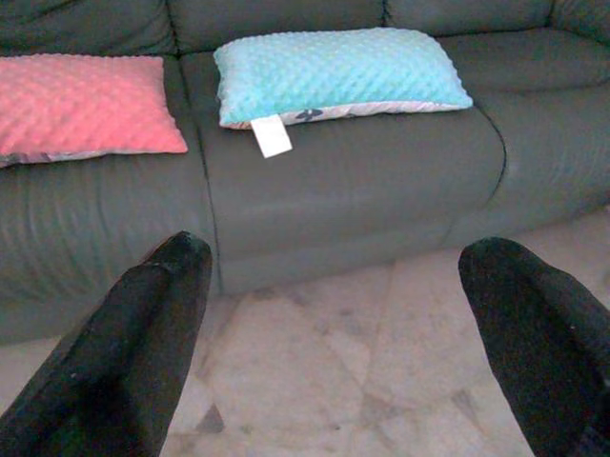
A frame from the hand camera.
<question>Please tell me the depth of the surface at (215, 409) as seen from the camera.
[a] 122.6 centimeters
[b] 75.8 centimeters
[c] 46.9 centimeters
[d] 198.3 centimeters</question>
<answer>b</answer>
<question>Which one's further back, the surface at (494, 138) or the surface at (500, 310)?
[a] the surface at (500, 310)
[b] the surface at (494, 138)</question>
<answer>b</answer>
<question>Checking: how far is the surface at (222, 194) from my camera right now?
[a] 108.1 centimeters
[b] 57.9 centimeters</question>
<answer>b</answer>
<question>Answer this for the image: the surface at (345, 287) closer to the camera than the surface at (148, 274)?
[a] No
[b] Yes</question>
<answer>a</answer>
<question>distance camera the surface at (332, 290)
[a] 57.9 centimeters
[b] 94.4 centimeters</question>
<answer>b</answer>
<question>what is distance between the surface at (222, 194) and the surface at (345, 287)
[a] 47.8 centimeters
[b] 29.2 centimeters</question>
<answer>a</answer>
